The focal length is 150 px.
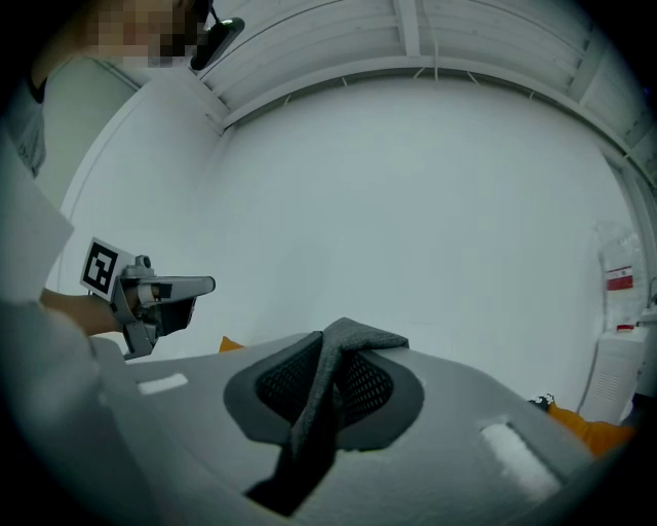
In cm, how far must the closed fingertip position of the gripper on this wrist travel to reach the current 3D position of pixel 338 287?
45.7

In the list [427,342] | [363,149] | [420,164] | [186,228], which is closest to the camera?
[427,342]

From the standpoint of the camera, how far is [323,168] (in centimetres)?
71.0

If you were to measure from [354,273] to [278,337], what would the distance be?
409 mm

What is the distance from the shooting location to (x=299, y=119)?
91.1cm

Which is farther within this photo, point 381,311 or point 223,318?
point 223,318

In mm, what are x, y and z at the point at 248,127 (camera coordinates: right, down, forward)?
(-810, -1346, 1173)

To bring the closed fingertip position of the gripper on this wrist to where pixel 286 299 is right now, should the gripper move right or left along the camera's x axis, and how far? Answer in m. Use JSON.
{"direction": "left", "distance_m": 0.167}

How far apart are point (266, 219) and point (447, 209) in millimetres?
812

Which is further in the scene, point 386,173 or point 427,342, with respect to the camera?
point 386,173

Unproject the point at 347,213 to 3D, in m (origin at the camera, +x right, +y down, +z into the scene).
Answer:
(0.074, -0.196, 0.613)

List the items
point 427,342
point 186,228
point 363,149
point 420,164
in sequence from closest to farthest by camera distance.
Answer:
point 427,342
point 420,164
point 363,149
point 186,228

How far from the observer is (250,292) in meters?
0.684

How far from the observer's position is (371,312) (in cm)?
50.0

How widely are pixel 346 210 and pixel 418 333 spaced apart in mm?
527

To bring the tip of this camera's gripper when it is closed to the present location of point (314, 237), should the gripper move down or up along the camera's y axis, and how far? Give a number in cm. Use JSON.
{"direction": "up", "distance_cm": 15.0}

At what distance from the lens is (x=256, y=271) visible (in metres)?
0.700

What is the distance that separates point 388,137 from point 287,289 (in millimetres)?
877

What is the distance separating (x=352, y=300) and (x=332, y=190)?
481mm

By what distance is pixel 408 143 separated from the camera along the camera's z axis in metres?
0.587

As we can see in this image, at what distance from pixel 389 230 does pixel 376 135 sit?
0.556 meters

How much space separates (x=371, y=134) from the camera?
669 millimetres

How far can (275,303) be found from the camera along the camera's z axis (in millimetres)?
630

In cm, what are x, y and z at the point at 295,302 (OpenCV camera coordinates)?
(-13.7, 16.6, 60.2)

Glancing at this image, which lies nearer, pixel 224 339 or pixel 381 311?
pixel 381 311

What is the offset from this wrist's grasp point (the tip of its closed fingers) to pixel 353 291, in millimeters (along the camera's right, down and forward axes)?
(93, 53, 431)

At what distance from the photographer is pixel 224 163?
1115mm
